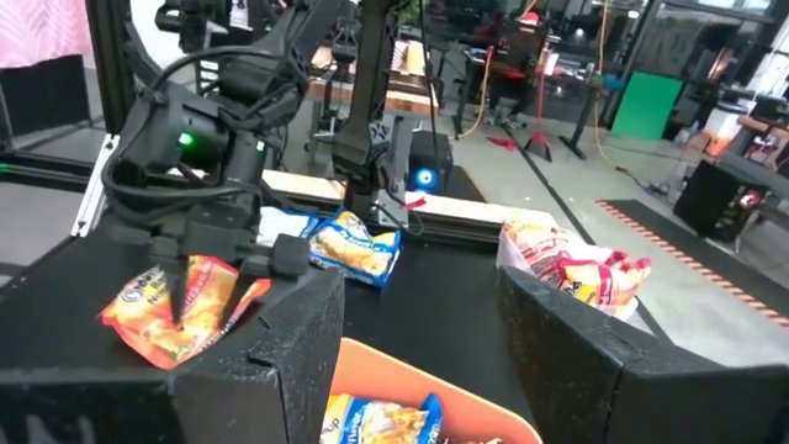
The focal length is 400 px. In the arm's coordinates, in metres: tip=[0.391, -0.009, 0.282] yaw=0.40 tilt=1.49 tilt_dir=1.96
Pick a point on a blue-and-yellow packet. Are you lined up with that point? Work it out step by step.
Blue-and-yellow packet: at (376, 423)
Spot straight below the gripper: below the image
Offset right in the image ~ 0.017 m
Offset up in the image ~ 0.133 m
Image right, in the arm's axes = (cos(yaw), sin(yaw)) = (cos(0.40), sin(0.40)) = (0.921, 0.389)
Image up, in the arm's axes = (-sin(yaw), cos(yaw)) = (-0.389, 0.921)
Move = offset right * image right + offset up * image up = 0.017 * (0.921, 0.389) + 0.133 * (-0.389, 0.921) = (-0.036, 0.129) m
Goal = tip + move = (0.391, -0.009) + (-0.036, 0.129) = (0.355, 0.120) m
Distance to move = sqrt((-0.036)**2 + 0.129**2) = 0.134 m
Lined up (within 0.02 m)? 0.134 >= 0.02, so no
